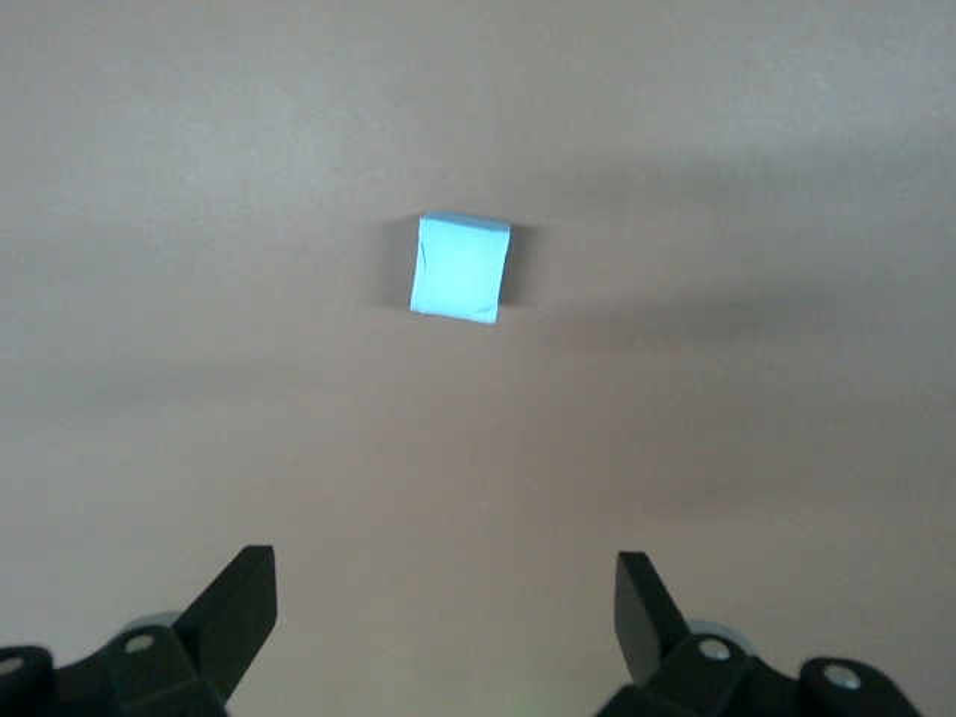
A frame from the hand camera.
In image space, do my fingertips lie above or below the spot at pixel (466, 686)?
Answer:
above
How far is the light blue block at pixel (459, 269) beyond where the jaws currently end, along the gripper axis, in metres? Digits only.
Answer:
0.226
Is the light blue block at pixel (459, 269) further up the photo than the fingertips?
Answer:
yes
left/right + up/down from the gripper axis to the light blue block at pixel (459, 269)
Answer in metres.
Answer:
left by 0.005; up by 0.105
